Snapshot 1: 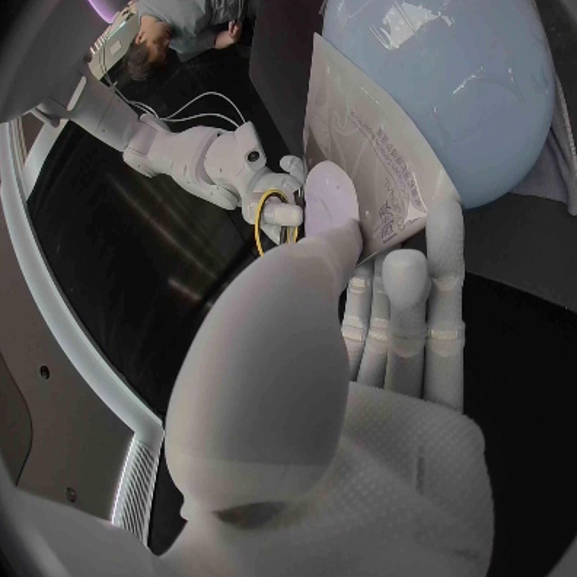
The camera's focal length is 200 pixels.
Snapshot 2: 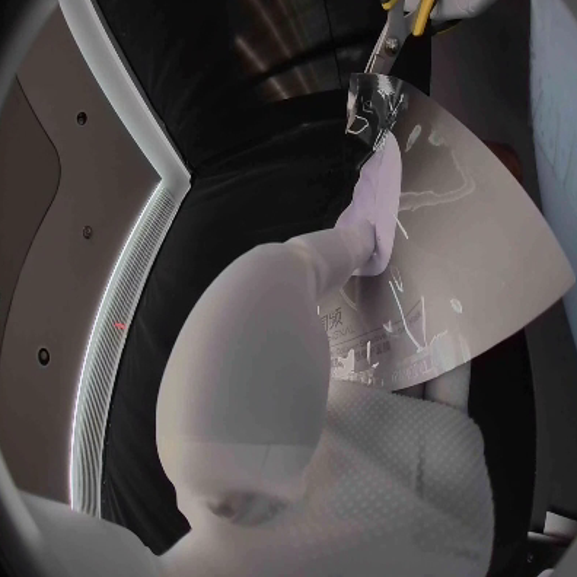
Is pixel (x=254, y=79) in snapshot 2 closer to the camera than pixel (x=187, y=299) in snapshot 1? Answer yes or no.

Yes.

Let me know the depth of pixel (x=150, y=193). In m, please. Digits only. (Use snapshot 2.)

0.993

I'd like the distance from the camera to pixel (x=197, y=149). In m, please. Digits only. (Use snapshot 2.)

1.067

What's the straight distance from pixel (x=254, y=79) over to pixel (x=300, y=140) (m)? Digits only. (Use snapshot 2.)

0.366

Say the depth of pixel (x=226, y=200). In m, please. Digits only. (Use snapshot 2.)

1.027

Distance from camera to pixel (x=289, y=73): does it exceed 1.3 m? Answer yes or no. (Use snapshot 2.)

No.

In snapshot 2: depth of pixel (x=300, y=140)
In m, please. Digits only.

0.961

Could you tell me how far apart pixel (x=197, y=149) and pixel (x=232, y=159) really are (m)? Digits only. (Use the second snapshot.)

0.242

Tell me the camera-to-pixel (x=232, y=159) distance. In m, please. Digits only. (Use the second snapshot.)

1.100

